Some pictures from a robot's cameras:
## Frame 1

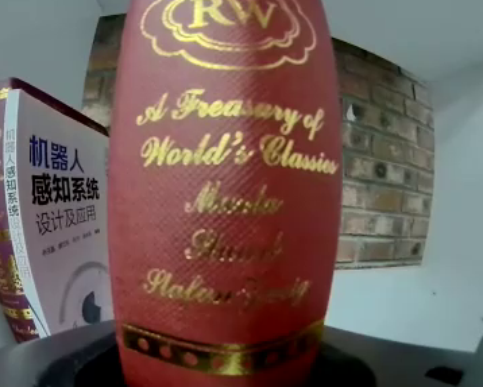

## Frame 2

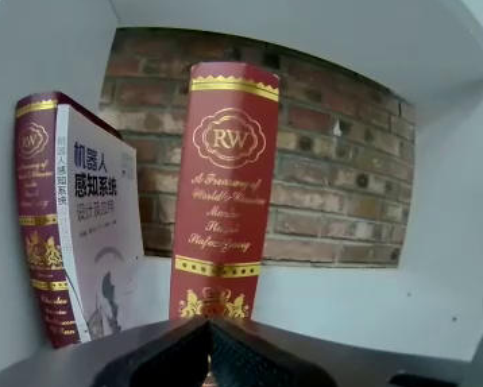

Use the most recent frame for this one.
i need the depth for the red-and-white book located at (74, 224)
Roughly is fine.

5 inches

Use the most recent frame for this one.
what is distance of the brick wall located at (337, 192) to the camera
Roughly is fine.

19 inches

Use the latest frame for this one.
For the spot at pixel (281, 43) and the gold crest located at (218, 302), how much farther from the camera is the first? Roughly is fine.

10 inches

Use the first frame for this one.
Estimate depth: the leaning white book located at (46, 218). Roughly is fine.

4 inches

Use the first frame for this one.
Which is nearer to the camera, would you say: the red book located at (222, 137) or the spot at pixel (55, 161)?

The red book located at (222, 137)

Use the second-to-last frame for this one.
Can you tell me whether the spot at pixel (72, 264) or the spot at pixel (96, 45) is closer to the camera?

The spot at pixel (72, 264)

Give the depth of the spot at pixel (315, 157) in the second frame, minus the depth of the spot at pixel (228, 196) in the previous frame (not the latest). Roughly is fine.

16 inches

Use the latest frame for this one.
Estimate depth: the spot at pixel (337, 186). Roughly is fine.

19 inches

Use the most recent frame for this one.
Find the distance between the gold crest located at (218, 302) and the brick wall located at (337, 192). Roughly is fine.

17 inches

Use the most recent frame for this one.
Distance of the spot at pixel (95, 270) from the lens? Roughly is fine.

6 inches

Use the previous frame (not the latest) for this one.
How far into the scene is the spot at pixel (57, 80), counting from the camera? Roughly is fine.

7 inches

